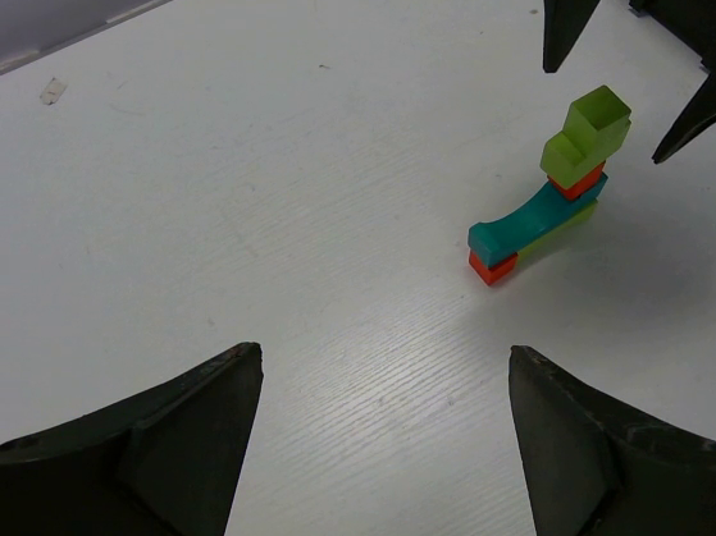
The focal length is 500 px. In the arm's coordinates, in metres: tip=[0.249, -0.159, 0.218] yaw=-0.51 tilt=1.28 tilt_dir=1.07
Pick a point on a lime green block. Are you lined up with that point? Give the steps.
Lime green block: pixel (596, 123)
Where the gripper would land if lowered vertically: (406, 442)
Error right in the image ≈ 0.109 m
Error up in the image ≈ 0.155 m
Image right, in the arm's axes = (cos(yaw), sin(yaw)) = (cos(-0.51), sin(-0.51)) = (0.873, -0.488)
Image up, in the arm's axes = (-sin(yaw), cos(yaw)) = (0.488, 0.873)
Move = error right × image right + error up × image up = 0.109 × (0.873, -0.488) + 0.155 × (0.488, 0.873) = (0.171, 0.082) m
Goal = tip + move = (0.249, -0.159) + (0.171, 0.082) = (0.420, -0.077) m
Length of the move = √(0.171² + 0.082²) = 0.190 m
Lined up (within 0.02 m)? 0.190 ≥ 0.02, so no
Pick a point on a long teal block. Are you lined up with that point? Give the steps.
Long teal block: pixel (500, 238)
Where the gripper would land if lowered vertically: (406, 442)
Error right in the image ≈ 0.064 m
Error up in the image ≈ 0.127 m
Image right, in the arm's axes = (cos(yaw), sin(yaw)) = (cos(-0.51), sin(-0.51)) = (0.873, -0.488)
Image up, in the arm's axes = (-sin(yaw), cos(yaw)) = (0.488, 0.873)
Move = error right × image right + error up × image up = 0.064 × (0.873, -0.488) + 0.127 × (0.488, 0.873) = (0.118, 0.080) m
Goal = tip + move = (0.249, -0.159) + (0.118, 0.080) = (0.367, -0.079) m
Length of the move = √(0.118² + 0.080²) = 0.143 m
Lined up (within 0.02 m)? 0.143 ≥ 0.02, so no
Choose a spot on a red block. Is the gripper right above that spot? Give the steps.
Red block: pixel (593, 177)
Where the gripper would land if lowered vertically: (406, 442)
Error right in the image ≈ 0.126 m
Error up in the image ≈ 0.162 m
Image right, in the arm's axes = (cos(yaw), sin(yaw)) = (cos(-0.51), sin(-0.51)) = (0.873, -0.488)
Image up, in the arm's axes = (-sin(yaw), cos(yaw)) = (0.488, 0.873)
Move = error right × image right + error up × image up = 0.126 × (0.873, -0.488) + 0.162 × (0.488, 0.873) = (0.189, 0.080) m
Goal = tip + move = (0.249, -0.159) + (0.189, 0.080) = (0.438, -0.079) m
Length of the move = √(0.189² + 0.080²) = 0.205 m
Lined up (within 0.02 m)? 0.205 ≥ 0.02, so no
